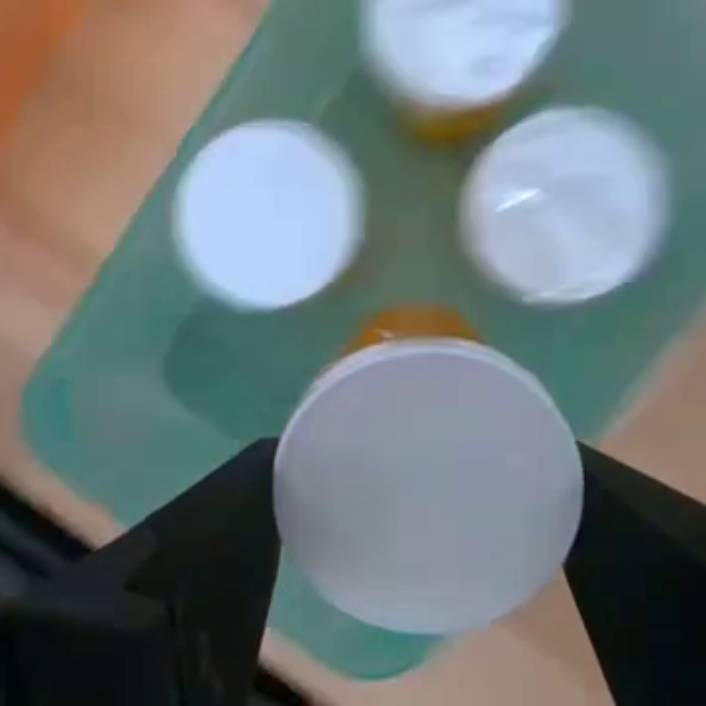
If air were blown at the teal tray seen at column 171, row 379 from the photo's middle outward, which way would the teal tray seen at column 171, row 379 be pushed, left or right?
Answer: left
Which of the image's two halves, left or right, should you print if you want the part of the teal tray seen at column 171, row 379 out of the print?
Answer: right
